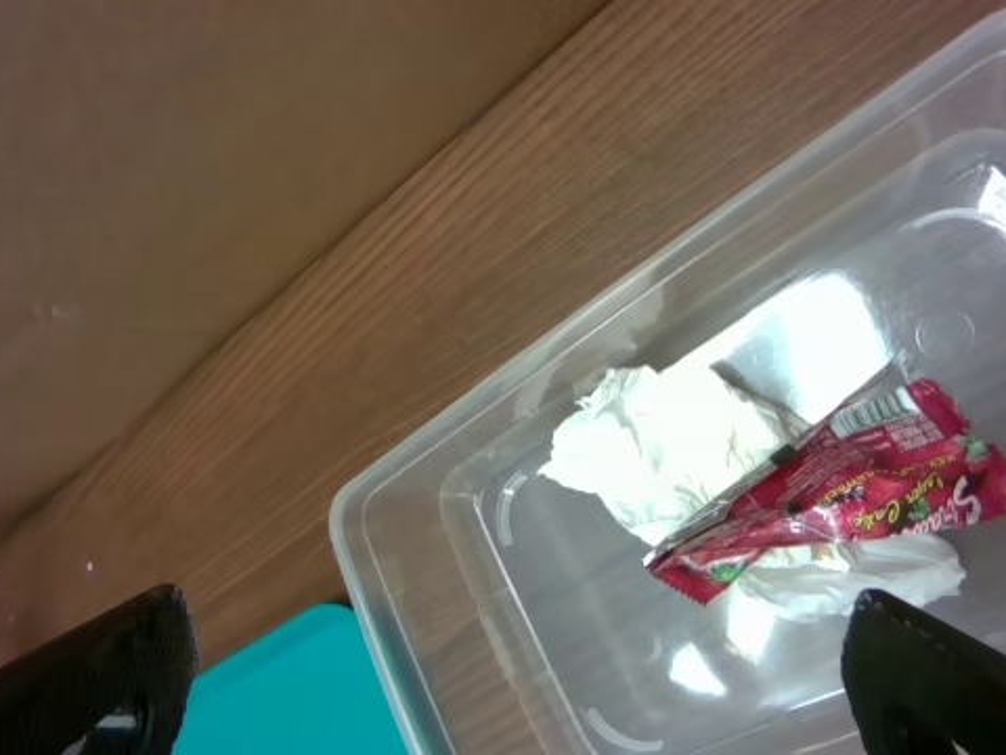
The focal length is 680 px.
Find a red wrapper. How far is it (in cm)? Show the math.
Location: (891, 472)
Opposite edges: (677, 532), (984, 440)
Size in the image = √((984 − 677)² + (532 − 440)²) = 320 px
Real size ≈ 11.7 cm
Depth = focal length × real size ÷ size in the image = 680 × 11.7 ÷ 320 = 24.9 cm
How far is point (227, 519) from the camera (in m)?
0.489
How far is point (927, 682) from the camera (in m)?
0.076
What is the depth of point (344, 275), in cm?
44.9
